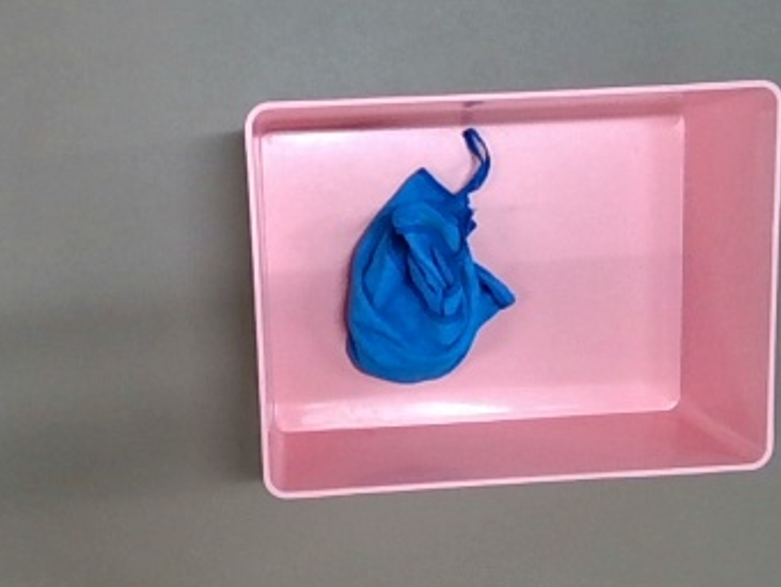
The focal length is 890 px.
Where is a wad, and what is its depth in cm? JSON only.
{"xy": [422, 296], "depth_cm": 58.4}
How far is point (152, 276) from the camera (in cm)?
61.9
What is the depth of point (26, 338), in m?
0.623
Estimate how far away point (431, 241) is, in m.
0.573
